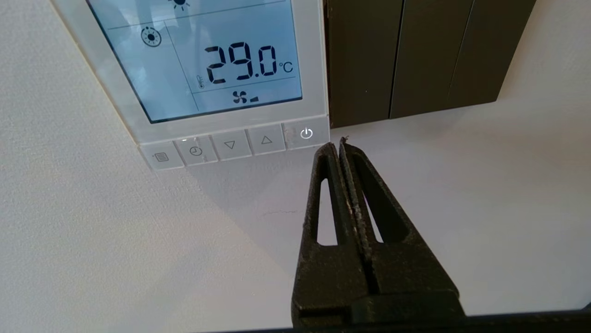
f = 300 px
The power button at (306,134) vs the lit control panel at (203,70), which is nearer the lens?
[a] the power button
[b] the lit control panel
[b]
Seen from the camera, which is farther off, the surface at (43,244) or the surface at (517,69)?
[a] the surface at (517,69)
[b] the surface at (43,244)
[b]
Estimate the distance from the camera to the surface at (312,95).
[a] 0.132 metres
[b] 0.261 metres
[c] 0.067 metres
[a]
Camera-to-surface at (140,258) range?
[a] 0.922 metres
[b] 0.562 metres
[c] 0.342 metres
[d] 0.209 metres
[d]
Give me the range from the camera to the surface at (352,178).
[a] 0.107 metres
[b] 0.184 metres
[a]
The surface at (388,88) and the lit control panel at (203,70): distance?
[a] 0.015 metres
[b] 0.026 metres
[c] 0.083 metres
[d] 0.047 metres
[c]
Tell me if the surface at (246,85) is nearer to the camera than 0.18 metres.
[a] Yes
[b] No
[a]
